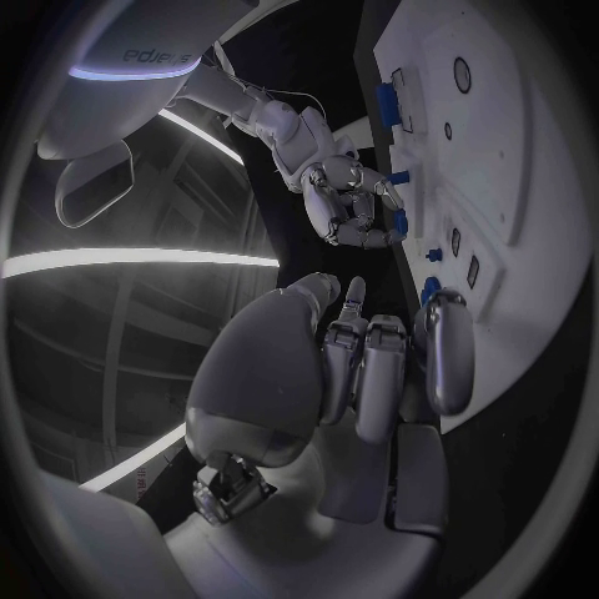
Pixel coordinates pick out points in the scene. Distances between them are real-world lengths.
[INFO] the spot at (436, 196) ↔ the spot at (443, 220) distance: 28 millimetres
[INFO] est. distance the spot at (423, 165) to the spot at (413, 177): 21 millimetres
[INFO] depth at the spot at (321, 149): 213 millimetres
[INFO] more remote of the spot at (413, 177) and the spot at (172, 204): The spot at (172, 204)
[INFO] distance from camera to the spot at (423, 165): 157 millimetres
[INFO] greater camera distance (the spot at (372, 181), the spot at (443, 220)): The spot at (372, 181)
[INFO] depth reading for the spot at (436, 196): 142 millimetres
